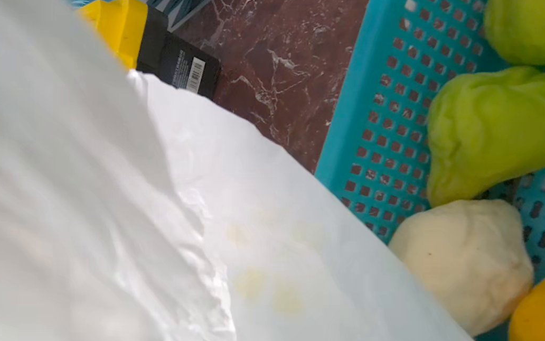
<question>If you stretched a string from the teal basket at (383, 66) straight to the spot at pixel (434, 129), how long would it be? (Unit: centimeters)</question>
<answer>I'd say 4.7cm.</answer>
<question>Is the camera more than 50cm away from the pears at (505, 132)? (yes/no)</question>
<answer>no</answer>
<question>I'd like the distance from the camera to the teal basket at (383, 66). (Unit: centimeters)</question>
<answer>The depth is 24.7cm.</answer>
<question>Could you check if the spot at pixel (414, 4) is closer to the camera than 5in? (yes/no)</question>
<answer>no</answer>
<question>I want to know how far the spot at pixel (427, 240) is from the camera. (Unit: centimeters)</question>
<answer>The spot at pixel (427, 240) sits about 23.0cm away.</answer>
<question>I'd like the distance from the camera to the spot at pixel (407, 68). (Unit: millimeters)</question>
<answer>260mm.</answer>
